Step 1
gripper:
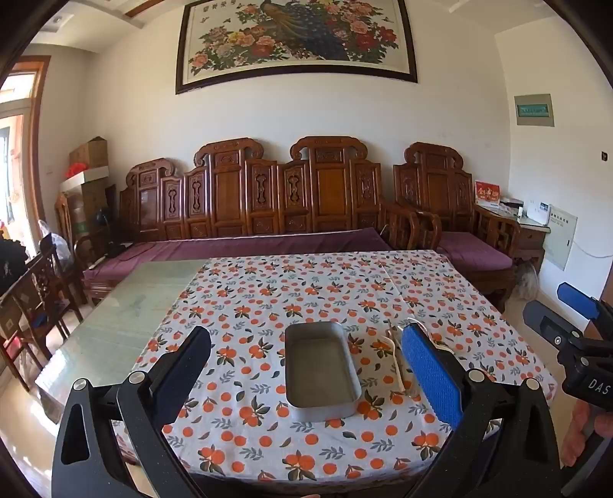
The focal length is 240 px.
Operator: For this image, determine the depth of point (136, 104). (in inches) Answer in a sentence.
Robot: In this image, the depth of point (136, 104) is roughly 49.4 in.
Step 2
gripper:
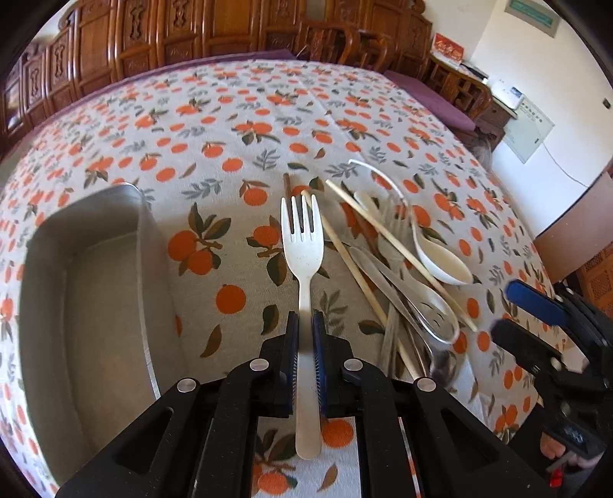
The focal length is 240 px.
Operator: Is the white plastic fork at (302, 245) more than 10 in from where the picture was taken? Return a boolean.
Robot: false
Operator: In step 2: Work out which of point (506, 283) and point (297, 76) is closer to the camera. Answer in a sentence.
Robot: Looking at point (506, 283) and point (297, 76), the camera sits closer to point (506, 283).
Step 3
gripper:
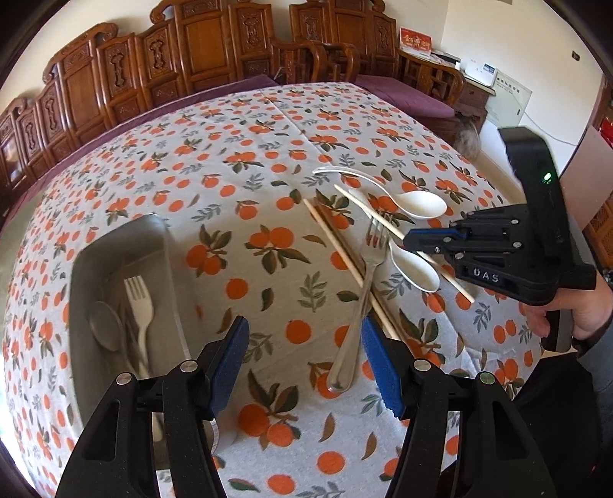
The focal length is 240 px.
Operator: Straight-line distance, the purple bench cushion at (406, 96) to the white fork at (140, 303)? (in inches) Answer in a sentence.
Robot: A straight line from the purple bench cushion at (406, 96) to the white fork at (140, 303) would be 46.4 in long.
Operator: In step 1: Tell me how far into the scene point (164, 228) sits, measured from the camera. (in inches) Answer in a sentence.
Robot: From where the picture was taken, point (164, 228) is about 61.7 in away.
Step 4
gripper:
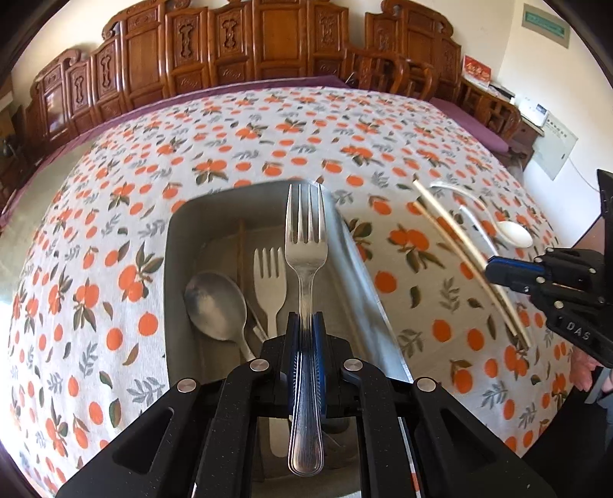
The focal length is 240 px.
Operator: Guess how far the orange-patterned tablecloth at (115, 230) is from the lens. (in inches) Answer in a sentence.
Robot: Along the camera's viewing axis, the orange-patterned tablecloth at (115, 230) is 8.3 in out.
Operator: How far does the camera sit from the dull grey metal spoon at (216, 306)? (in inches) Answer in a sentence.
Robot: The distance from the camera to the dull grey metal spoon at (216, 306) is 6.0 in.
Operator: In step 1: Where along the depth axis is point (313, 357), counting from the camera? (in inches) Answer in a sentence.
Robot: The estimated depth of point (313, 357) from the camera is 18.3 in.
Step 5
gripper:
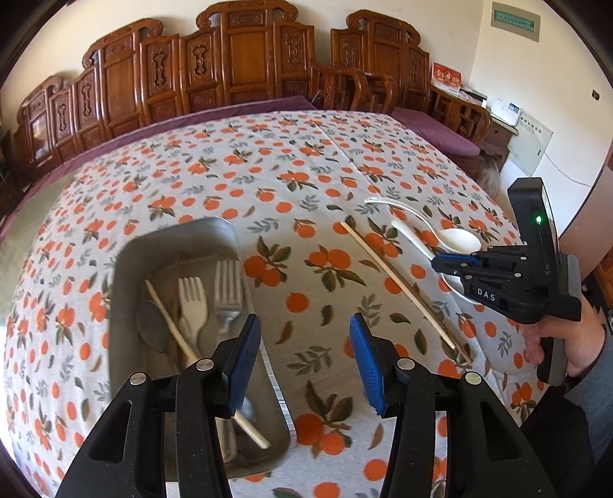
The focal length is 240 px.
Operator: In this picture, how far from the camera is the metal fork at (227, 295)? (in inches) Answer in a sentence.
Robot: Looking through the camera, the metal fork at (227, 295) is about 8.4 in away.
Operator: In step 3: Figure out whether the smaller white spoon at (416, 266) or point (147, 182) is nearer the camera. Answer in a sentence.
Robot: Between point (147, 182) and the smaller white spoon at (416, 266), the one more in the foreground is the smaller white spoon at (416, 266).
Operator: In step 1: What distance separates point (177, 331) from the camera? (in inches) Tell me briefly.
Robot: In camera coordinates, point (177, 331) has a depth of 21.0 in.
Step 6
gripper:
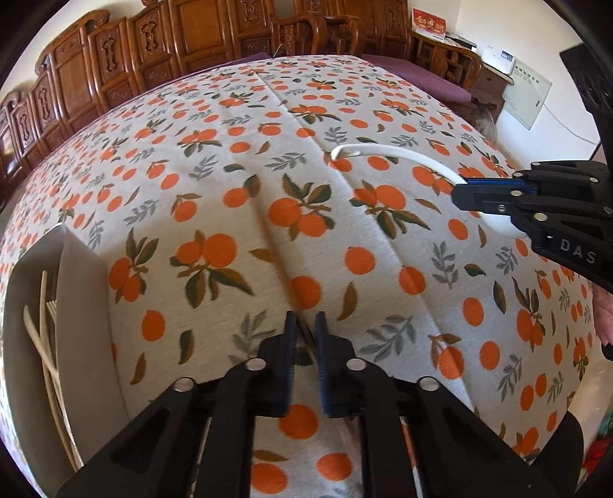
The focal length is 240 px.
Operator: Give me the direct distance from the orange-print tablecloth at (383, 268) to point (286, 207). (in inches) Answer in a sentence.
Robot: Taking depth into account, the orange-print tablecloth at (383, 268) and point (286, 207) are 3.2 in apart.
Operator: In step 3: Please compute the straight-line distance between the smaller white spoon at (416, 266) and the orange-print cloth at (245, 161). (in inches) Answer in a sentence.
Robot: Between the smaller white spoon at (416, 266) and the orange-print cloth at (245, 161), the distance is 10.4 in.
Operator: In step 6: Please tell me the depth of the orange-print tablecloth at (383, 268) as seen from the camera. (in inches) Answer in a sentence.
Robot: The estimated depth of the orange-print tablecloth at (383, 268) from the camera is 5.8 in.
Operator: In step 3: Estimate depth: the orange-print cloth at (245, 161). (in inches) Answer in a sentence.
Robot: Looking through the camera, the orange-print cloth at (245, 161) is about 12.2 in away.
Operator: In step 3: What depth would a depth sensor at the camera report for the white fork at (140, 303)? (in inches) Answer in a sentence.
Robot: Measured from the camera, the white fork at (140, 303) is 7.1 in away.
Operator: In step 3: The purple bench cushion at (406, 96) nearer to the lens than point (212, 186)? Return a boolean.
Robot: false
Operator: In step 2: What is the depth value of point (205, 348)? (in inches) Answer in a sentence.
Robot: From where the picture was taken, point (205, 348) is about 5.3 in away.
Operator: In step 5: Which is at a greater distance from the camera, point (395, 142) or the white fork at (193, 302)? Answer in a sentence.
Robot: From the camera's viewpoint, the farther of point (395, 142) and the white fork at (193, 302) is point (395, 142).
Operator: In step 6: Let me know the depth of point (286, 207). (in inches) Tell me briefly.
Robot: The picture puts point (286, 207) at a depth of 6.7 in.
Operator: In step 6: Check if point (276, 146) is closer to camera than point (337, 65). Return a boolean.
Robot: true
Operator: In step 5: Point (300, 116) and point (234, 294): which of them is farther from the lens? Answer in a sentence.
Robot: Comparing point (234, 294) and point (300, 116), the more distant object is point (300, 116).
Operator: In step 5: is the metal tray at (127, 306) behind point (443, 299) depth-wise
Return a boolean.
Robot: false
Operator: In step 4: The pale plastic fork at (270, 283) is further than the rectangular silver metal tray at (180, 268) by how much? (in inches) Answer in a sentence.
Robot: Along the viewing axis, the pale plastic fork at (270, 283) lies beyond the rectangular silver metal tray at (180, 268) by 1.0 in.
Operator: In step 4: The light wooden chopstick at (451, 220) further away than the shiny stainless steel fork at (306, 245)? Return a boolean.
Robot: true
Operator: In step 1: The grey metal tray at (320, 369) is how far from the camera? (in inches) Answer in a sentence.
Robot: Relative to the camera, the grey metal tray at (320, 369) sits at a depth of 17.2 in.
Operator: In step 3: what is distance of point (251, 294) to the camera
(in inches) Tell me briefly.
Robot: Point (251, 294) has a depth from the camera of 8.0 in.
